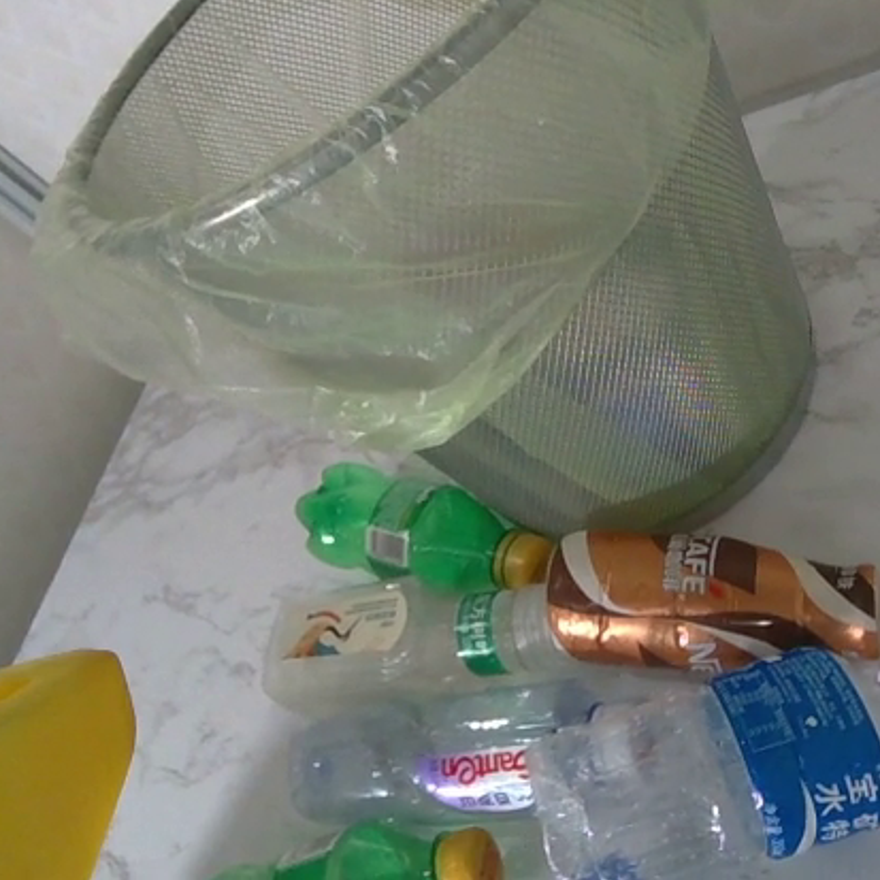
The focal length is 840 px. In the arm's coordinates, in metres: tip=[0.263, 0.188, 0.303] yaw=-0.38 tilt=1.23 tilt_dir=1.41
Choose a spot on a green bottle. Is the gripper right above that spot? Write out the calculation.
Green bottle: pixel (414, 525)
Where the gripper would land: below the image
Error right in the image ≈ -0.197 m
Error up in the image ≈ 0.205 m
Image right, in the arm's axes = (cos(yaw), sin(yaw)) = (cos(-0.38), sin(-0.38)) = (0.929, -0.371)
Image up, in the arm's axes = (-sin(yaw), cos(yaw)) = (0.371, 0.929)
Move = error right · image right + error up · image up = -0.197 · (0.929, -0.371) + 0.205 · (0.371, 0.929) = (-0.107, 0.264) m
Target = tip + move = (0.263, 0.188) + (-0.107, 0.264) = (0.156, 0.452) m
Length of the move = √((-0.107)² + 0.264²) = 0.285 m
Lined up (within 0.02 m)? 0.285 ≥ 0.02, so no
